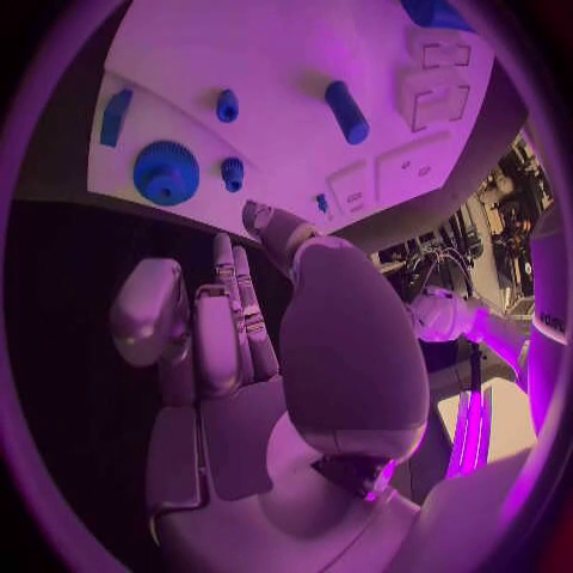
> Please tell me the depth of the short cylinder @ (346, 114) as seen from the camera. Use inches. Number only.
2.7
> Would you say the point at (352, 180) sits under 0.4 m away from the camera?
Yep
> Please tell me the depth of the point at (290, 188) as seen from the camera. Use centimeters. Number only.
18.5
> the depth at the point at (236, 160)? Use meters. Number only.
0.125
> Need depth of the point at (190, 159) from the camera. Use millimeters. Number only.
103
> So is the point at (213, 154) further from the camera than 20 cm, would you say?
Nope
